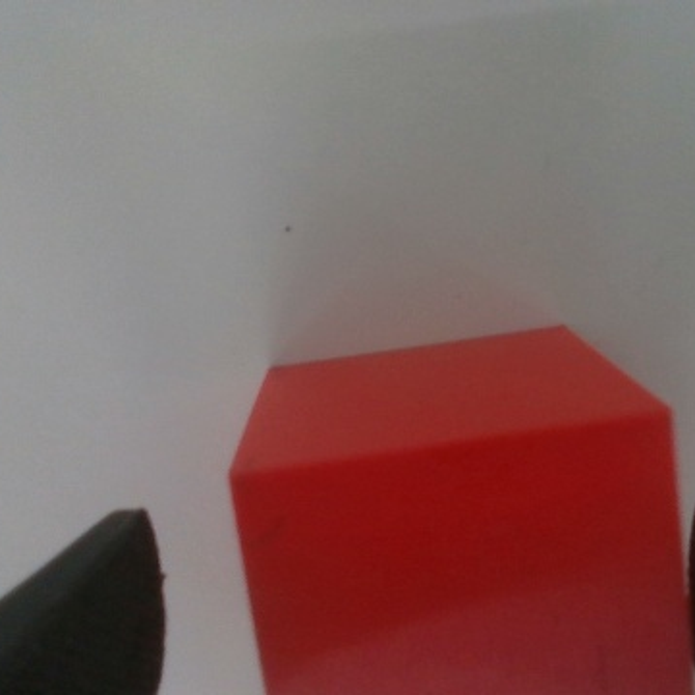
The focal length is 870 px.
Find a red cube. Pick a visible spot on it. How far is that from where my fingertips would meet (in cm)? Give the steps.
Where the fingertips would meet: pixel (440, 562), depth ≈ 11.9 cm
Red cube: pixel (456, 499), depth ≈ 10.2 cm
Ahead = object depth - fingertip depth = 10.2 - 11.9 = -1.7 cm
Right of the fingertips ≈ 0.1 cm
Down from the fingertips ≈ -1.1 cm
Distance = √(ahead² + right² + down²) = √((-1.7)² + 0.1² + (-1.1)²) = 2.0 cm
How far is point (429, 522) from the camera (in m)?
0.103
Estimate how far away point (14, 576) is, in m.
0.157
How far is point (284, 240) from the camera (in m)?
0.149
